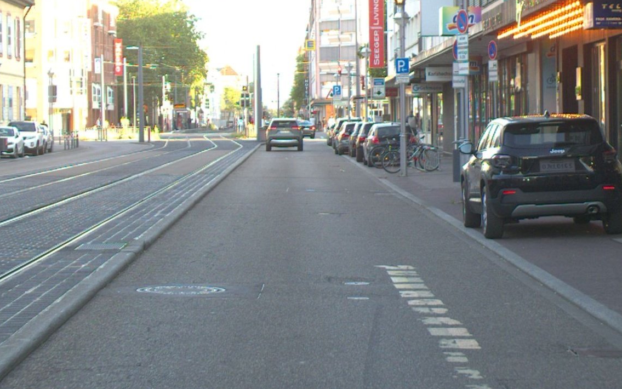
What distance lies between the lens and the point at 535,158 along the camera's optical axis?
912 inches

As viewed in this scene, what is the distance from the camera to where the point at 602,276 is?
1825 centimetres

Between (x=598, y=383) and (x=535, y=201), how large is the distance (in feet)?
39.9

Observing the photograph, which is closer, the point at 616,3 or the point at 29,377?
the point at 29,377

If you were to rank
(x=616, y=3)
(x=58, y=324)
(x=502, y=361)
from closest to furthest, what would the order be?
(x=502, y=361) < (x=58, y=324) < (x=616, y=3)

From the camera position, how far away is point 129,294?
631 inches

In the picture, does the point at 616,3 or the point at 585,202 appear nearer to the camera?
the point at 585,202

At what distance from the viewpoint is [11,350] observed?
11637 mm

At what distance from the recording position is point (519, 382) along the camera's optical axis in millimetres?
11121

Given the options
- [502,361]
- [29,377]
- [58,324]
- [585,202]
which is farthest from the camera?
[585,202]

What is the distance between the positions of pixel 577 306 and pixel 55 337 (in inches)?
202

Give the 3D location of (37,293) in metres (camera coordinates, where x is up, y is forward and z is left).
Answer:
(-0.81, 15.38, 2.24)

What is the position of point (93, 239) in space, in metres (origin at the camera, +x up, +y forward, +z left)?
(-0.53, 22.54, 2.61)

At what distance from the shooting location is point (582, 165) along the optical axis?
23258 mm

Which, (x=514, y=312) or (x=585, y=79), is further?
(x=585, y=79)

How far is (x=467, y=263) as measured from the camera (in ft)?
66.5

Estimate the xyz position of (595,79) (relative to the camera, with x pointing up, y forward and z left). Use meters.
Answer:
(2.52, 41.38, -6.28)

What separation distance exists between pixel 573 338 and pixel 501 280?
4693mm

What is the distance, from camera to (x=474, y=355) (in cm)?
1232

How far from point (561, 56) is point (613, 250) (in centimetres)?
2784

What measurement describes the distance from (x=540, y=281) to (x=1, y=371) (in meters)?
8.50

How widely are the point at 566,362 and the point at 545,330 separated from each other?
1.81 metres

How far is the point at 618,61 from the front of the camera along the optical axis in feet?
132
